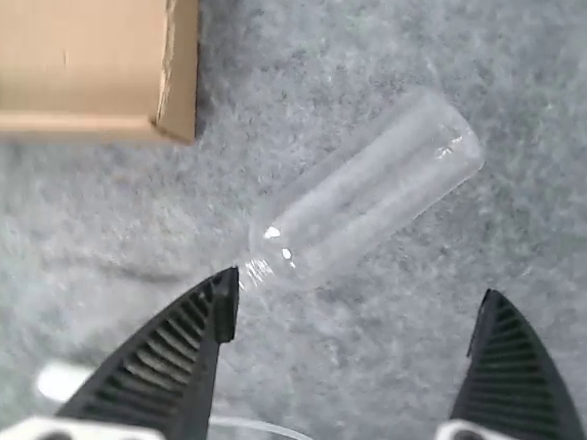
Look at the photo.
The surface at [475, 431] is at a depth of 0.07 m.
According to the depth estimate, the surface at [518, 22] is 0.21 m from the camera.
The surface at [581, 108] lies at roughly 0.20 m from the camera.
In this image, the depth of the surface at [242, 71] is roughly 0.22 m.
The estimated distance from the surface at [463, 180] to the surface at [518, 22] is 0.07 m.
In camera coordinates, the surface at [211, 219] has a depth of 0.22 m.
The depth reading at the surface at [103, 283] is 0.22 m.
